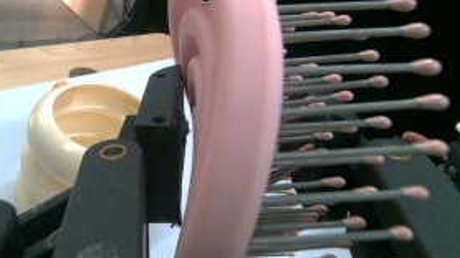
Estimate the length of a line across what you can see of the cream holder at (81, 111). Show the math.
Real span: about 10.2 cm
Edge pixels: (17, 185), (107, 86)
Span in the image = sqrt((107 - 17)^2 + (185 - 86)^2) = 134 px
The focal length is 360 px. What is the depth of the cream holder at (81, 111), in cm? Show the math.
Distance = focal length * real span / span in the image = 360 * 10.2 / 134 = 27.4 cm
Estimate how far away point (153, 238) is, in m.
0.315
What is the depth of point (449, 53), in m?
0.978
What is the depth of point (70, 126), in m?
0.303
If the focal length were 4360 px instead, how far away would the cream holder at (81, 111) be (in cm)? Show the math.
Distance = focal length * real span / span in the image = 4360 * 10.2 / 134 = 331.9 cm
